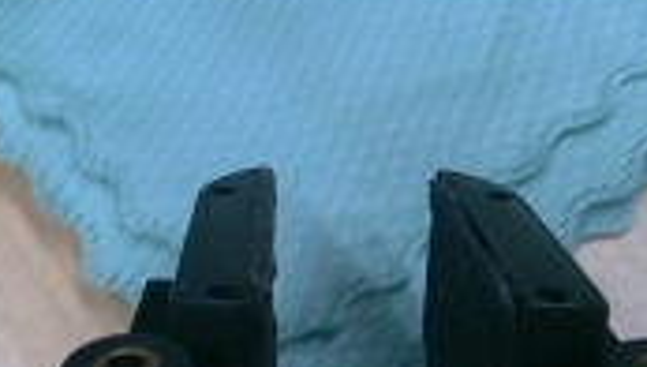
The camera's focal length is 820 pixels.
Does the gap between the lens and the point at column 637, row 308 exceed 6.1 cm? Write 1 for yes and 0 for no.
1
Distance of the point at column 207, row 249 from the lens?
The picture puts the point at column 207, row 249 at a depth of 7.7 cm.
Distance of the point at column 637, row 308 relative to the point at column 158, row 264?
Measured point to point, the point at column 158, row 264 and the point at column 637, row 308 are 6.7 cm apart.
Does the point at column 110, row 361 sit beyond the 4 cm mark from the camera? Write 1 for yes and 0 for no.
1
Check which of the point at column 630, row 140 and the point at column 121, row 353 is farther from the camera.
Measured from the camera, the farther of the point at column 630, row 140 and the point at column 121, row 353 is the point at column 630, row 140.
